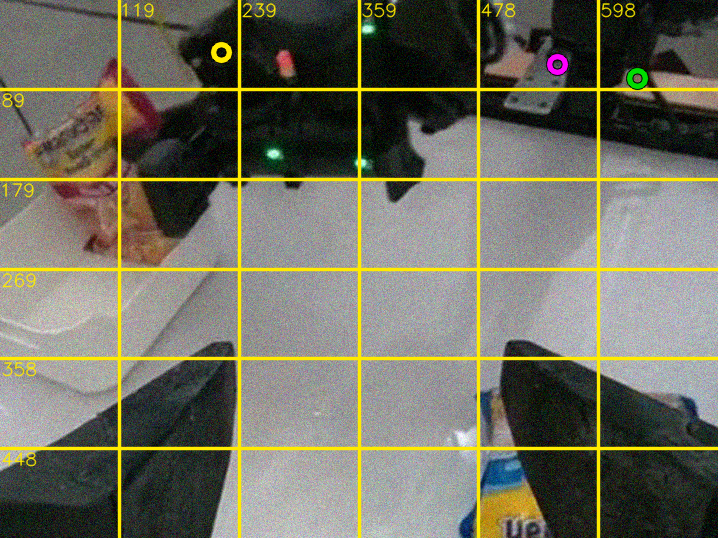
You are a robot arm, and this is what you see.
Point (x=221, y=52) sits 350 millimeters from the camera.
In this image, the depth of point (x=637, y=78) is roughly 701 millimeters.
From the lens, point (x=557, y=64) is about 710 millimeters away.
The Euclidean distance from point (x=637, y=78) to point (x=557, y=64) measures 89 millimeters.
